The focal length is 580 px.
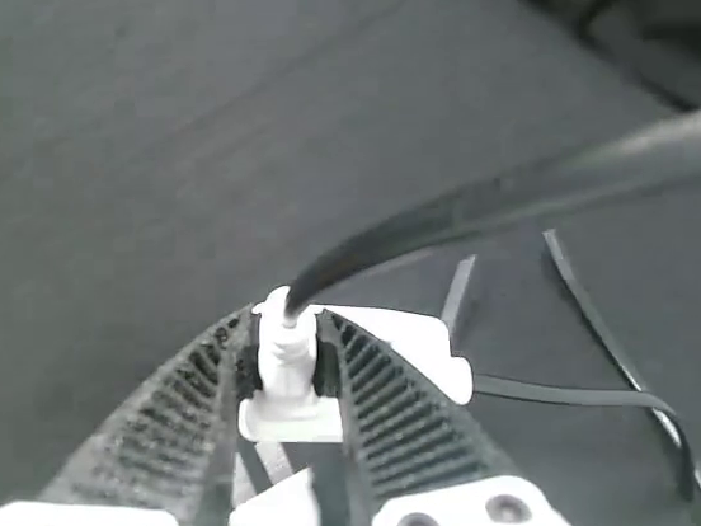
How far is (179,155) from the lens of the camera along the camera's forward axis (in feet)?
0.79

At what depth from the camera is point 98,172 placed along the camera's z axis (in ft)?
0.75

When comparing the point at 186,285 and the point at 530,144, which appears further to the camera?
the point at 530,144

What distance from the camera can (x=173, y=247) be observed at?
21.8cm

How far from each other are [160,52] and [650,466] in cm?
26.7

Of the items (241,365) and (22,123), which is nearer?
(241,365)

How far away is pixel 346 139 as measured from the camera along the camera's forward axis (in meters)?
0.26

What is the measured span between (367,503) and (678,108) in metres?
0.33

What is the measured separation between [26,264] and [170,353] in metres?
0.06

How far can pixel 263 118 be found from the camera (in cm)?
26.0

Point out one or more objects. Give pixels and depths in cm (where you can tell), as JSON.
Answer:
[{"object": "white plug", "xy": [288, 412], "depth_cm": 12.8}, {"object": "black cord", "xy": [478, 215]}]

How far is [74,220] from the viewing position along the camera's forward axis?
0.21m

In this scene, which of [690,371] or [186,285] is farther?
[690,371]

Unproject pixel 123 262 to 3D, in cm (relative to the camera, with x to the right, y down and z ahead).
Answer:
(-8.4, 0.0, 21.1)

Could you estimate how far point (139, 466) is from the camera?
8.5cm

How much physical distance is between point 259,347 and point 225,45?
20.6 cm

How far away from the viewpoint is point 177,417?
0.09m

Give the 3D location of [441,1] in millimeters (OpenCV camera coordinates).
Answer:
(52, -151, 333)
